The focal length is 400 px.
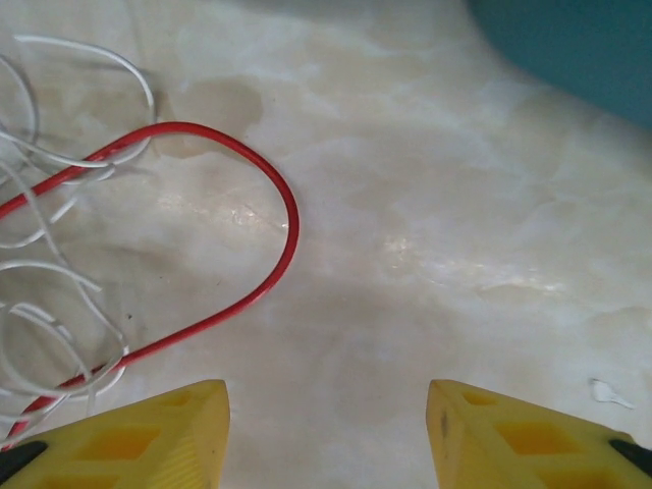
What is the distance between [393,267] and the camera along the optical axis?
0.131 metres

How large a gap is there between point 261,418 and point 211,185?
3.15 inches

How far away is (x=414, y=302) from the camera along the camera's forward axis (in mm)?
132

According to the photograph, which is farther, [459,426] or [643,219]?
[643,219]

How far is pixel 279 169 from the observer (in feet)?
0.426

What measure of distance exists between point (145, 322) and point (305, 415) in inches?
2.47

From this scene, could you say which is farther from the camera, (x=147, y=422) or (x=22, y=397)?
(x=22, y=397)

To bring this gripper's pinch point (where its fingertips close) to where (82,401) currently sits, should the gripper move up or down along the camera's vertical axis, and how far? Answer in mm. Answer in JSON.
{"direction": "down", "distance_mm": 18}

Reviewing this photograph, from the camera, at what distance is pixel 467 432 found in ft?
0.231

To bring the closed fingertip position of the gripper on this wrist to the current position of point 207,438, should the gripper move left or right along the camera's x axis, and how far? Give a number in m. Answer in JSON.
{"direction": "left", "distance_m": 0.024}

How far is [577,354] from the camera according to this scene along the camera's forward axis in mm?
131

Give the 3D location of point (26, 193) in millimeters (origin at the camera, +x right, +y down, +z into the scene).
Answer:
(-100, -19, 132)

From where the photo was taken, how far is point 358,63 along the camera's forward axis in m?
0.127

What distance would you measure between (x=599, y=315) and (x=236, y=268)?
12.0cm

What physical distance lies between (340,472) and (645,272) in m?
0.121

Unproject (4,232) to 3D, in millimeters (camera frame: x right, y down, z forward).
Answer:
(-109, -5, 134)

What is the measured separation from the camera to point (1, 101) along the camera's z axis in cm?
13.1

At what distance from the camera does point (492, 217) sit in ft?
0.423

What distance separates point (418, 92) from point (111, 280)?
118mm

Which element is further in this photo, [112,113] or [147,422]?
[112,113]

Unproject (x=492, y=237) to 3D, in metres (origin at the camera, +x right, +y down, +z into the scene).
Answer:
(0.054, -0.004, 0.129)

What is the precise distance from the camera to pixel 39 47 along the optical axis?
0.424 ft

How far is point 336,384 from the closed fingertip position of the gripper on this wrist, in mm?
43

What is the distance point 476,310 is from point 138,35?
0.465ft

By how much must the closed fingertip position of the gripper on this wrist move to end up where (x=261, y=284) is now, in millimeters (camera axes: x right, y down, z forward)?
(-22, -23, 39)
